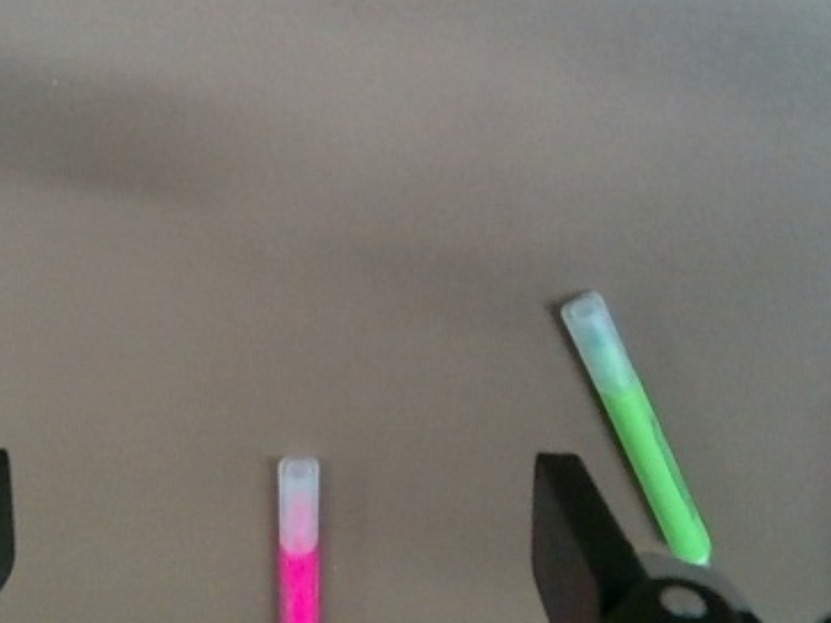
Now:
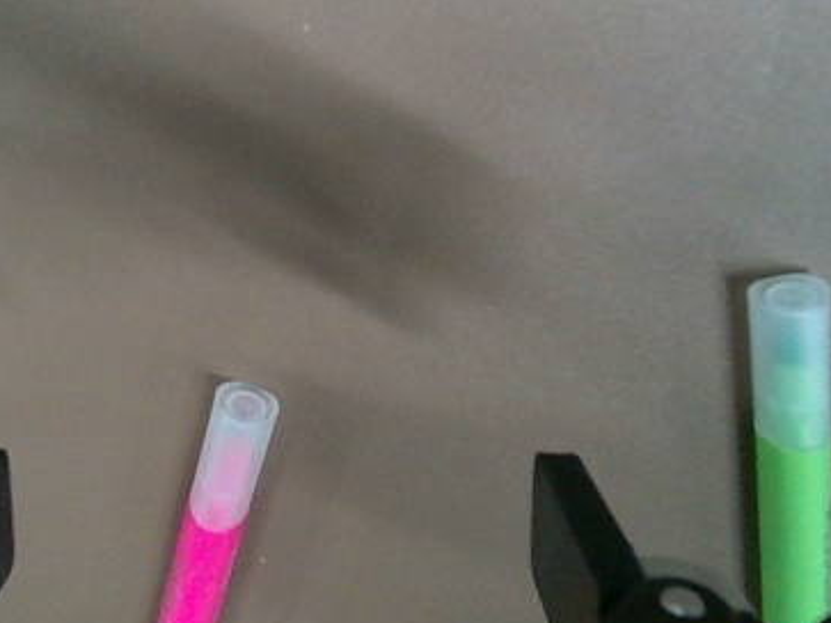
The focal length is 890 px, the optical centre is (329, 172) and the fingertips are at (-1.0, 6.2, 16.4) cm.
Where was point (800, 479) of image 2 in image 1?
[629, 412]
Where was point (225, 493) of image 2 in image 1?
[301, 529]
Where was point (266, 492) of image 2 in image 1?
[326, 523]
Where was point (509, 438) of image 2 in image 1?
[485, 448]
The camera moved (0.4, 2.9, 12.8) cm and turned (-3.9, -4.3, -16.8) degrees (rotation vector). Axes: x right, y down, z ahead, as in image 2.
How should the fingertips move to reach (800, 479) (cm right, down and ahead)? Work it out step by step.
Same point in image 1: (629, 412)
Lens distortion: small
Corrected for the turn = (629, 412) rotated by (3.9, 4.3, 16.8) degrees = (623, 440)
Disparity in x = 623 - 800 = -177 px
Pixels from centre = 623 - 329 = 294 px
Depth = (focal length · move right - pixels from centre · move ahead) / disparity = (890 · 0.4 - 294 · 12.8) / (-177) = (356 - 3763.2) / (-177) = -3407.2 / (-177) = 19.2 cm
Right of the camera ≈ 10.3 cm
Down from the camera ≈ 6.7 cm
From the fingertips = (right, down, depth) - fingertips = (10.3, 6.7, 19.2) - (-1.0, 6.2, 16.4) = (11.3, 0.5, 2.8) cm
Is that point where the fingertips would close? no
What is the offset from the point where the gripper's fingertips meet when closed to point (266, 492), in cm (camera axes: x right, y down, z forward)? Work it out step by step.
Same point in image 1: (326, 523)
Lens distortion: small
Corrected for the turn = (326, 523) rotated by (3.9, 4.3, 16.8) degrees = (301, 449)
Disparity in y = 449 - 492 = -43 px
Pixels from centre = 449 - 172 = 277 px
Depth = (focal length · move down - pixels from centre · move ahead) / disparity = (890 · 2.9 - 277 · 12.8) / (-43) = (2581 - 3545.6) / (-43) = -964.6 / (-43) = 22.4 cm
Right of the camera = (x - centre x) · depth / focal length = (266 - 329) · 22.4 / 890 = -1.6 cm
Down from the camera = (y - centre y) · depth / focal length = (492 - 172) · 22.4 / 890 = 8.1 cm
From the fingertips = (right, down, depth) - fingertips = (-1.6, 8.1, 22.4) - (-1.0, 6.2, 16.4) = (-0.6, 1.9, 6.0) cm
Is that point where the fingertips would close? no
